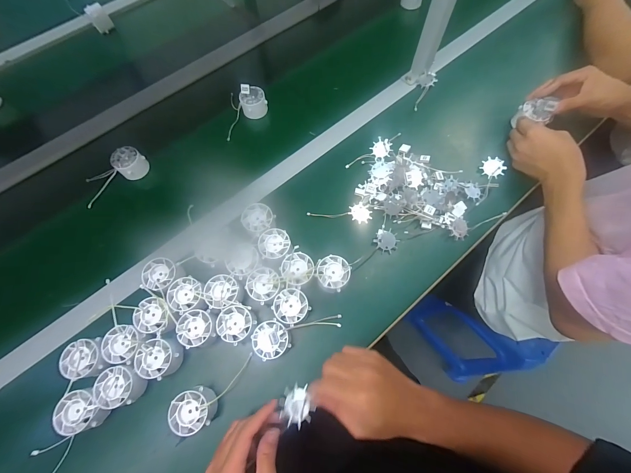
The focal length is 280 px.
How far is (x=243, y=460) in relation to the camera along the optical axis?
283 millimetres

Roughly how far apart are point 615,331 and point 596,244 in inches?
5.23

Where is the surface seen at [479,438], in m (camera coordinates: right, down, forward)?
(0.177, 0.219, 0.300)

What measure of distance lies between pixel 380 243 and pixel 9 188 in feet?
2.493

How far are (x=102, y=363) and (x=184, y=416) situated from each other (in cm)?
13.9

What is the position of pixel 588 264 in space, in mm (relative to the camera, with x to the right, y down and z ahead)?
(321, 33, 326)

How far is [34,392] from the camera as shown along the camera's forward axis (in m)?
0.421

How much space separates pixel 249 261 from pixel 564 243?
46.5 cm

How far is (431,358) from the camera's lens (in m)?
0.949

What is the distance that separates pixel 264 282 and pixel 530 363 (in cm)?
69.9

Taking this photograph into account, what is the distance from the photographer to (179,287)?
0.406m

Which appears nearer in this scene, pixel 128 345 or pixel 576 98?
pixel 128 345

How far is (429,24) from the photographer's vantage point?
493mm

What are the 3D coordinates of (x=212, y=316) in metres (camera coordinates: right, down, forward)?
(-0.150, 0.117, 0.404)

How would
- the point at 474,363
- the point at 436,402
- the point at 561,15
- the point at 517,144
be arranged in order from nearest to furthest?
the point at 436,402 < the point at 517,144 < the point at 561,15 < the point at 474,363

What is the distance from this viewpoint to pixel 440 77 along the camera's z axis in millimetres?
574

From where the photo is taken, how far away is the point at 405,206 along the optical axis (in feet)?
1.529

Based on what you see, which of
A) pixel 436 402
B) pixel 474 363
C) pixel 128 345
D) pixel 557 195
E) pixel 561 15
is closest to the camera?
pixel 436 402

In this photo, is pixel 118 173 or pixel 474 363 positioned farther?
pixel 474 363

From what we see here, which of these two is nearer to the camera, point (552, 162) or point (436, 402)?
point (436, 402)

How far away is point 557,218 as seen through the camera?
423 mm

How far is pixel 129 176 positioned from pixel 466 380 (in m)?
1.199

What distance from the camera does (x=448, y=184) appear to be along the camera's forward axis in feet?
1.582
